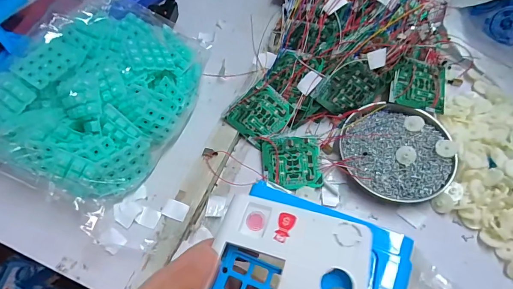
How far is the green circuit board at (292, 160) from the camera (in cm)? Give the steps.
Endpoints: (262, 163), (319, 163)
Real size: about 7.2 cm
Size in the image = 319 - 262 = 57 px
Focal length: about 330 px
Distance from the camera = focal length * real size / size in the image = 330 * 7.2 / 57 = 41.7 cm
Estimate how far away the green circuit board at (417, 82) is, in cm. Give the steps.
Endpoints: (391, 82), (445, 95)
Real size: about 7.4 cm
Size in the image = sqrt((445 - 391)^2 + (95 - 82)^2) = 56 px
Distance from the camera = focal length * real size / size in the image = 330 * 7.4 / 56 = 43.6 cm
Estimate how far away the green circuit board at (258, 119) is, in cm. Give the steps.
Endpoints: (278, 93), (241, 135)
Real size: about 7.4 cm
Size in the image = sqrt((278 - 241)^2 + (135 - 93)^2) = 56 px
Distance from the camera = focal length * real size / size in the image = 330 * 7.4 / 56 = 43.6 cm
